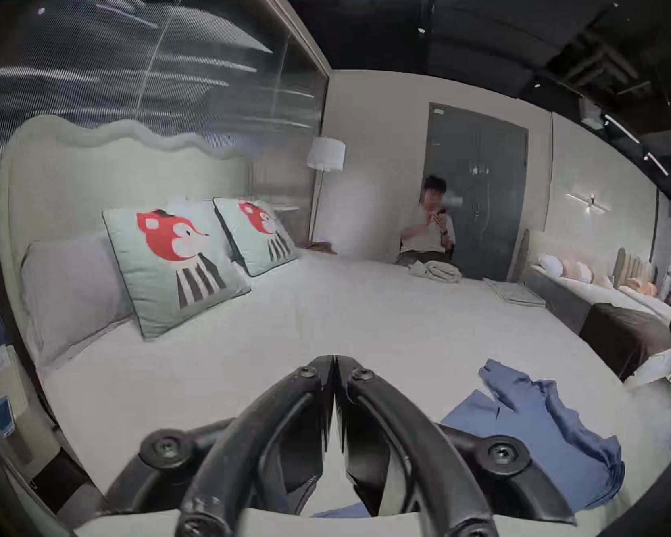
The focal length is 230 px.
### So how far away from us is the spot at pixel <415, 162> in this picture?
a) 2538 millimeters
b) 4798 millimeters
a

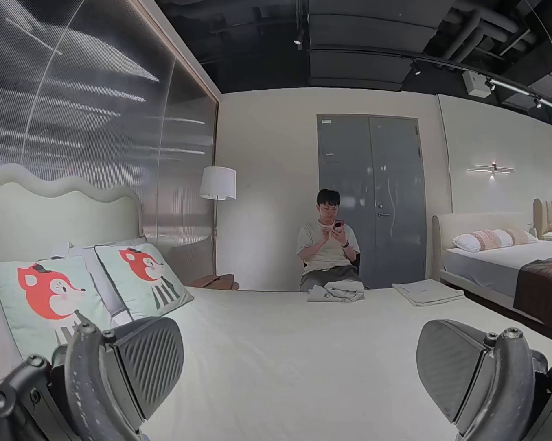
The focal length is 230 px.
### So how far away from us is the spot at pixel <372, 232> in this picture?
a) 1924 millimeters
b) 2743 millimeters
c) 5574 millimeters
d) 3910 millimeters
b

